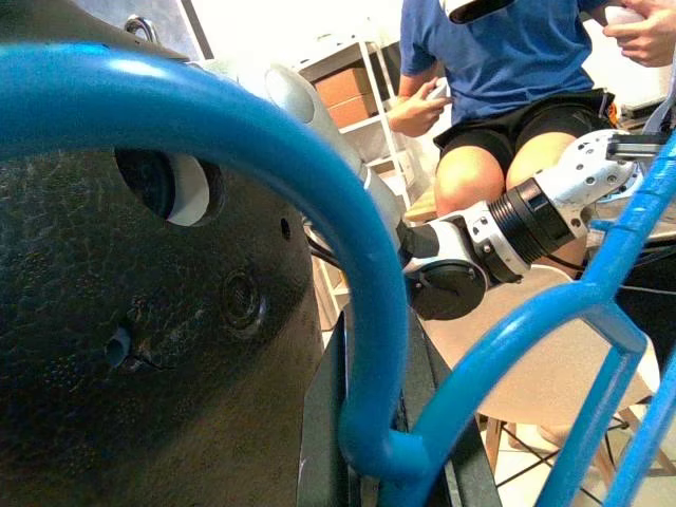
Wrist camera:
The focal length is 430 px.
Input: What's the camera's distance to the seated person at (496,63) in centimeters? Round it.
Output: 95
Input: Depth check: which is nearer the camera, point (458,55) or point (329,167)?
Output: point (329,167)
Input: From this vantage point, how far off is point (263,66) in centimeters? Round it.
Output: 26
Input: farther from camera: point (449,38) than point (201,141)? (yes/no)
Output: yes
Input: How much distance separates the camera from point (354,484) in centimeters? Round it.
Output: 6
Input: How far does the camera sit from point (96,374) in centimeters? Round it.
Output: 10
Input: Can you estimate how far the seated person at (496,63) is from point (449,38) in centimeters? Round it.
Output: 12
